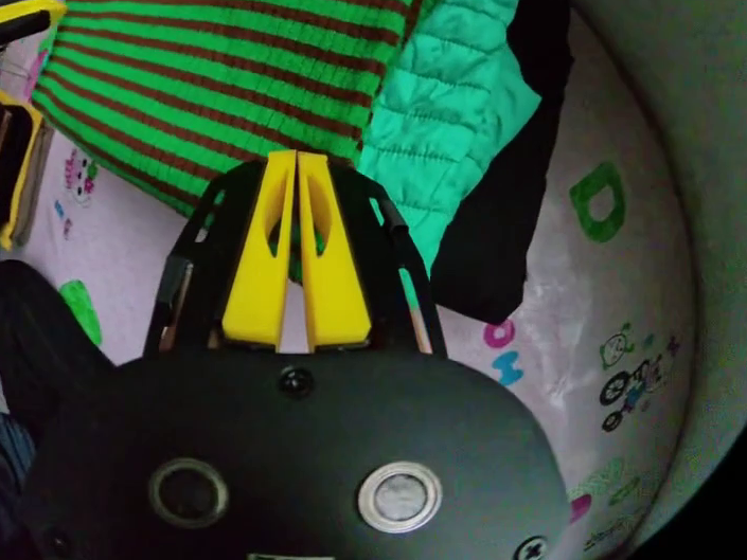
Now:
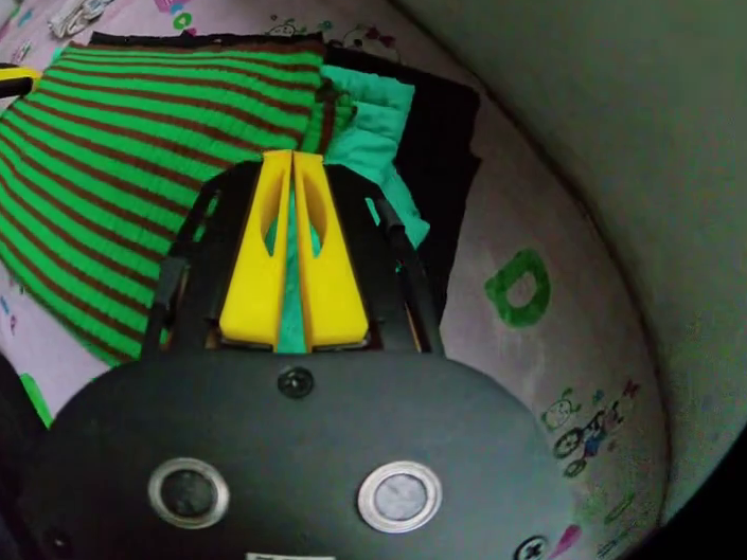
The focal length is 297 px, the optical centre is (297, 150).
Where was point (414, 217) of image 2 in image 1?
[525, 86]
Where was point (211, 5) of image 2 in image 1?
out of view
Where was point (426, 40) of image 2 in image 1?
out of view
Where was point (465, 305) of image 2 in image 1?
[551, 206]
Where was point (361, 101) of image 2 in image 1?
out of view
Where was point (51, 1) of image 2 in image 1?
out of view
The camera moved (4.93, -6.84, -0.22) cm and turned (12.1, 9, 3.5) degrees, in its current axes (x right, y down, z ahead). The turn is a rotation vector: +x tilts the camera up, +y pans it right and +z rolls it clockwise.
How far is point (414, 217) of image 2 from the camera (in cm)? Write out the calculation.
Same point in image 1: (525, 86)
Lens distortion: too large to triangulate
Depth by eye ≈ 21.9 cm
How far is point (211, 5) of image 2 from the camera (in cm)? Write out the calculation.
Same point in image 1: out of view, so can't triangulate
Depth by eye ≈ 49.1 cm
